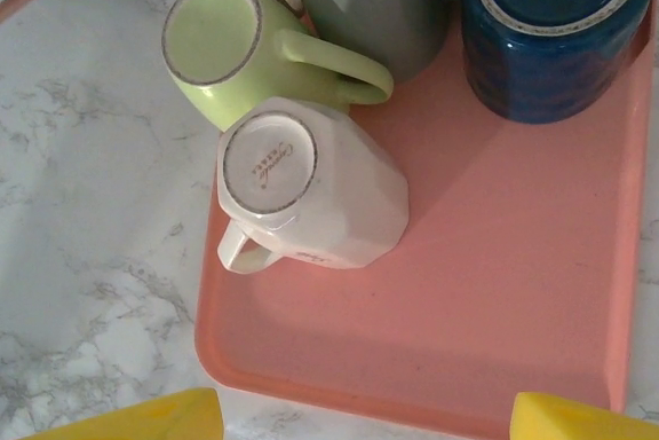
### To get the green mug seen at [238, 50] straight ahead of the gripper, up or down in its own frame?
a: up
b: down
a: up

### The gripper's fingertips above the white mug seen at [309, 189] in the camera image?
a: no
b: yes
a: no

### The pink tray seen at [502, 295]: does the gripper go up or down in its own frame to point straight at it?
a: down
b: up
a: down

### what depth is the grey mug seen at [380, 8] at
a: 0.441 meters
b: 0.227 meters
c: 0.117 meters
b: 0.227 meters

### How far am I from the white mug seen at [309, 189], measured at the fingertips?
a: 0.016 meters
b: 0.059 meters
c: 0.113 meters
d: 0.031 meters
c: 0.113 meters

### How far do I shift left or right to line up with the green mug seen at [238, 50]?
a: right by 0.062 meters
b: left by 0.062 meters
b: left by 0.062 meters

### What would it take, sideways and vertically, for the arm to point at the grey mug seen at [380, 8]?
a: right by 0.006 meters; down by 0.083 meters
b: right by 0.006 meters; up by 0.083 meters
b: right by 0.006 meters; up by 0.083 meters

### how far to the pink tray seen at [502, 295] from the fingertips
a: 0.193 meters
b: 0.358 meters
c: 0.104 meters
a: 0.193 meters

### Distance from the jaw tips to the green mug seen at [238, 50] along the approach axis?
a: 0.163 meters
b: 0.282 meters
a: 0.163 meters

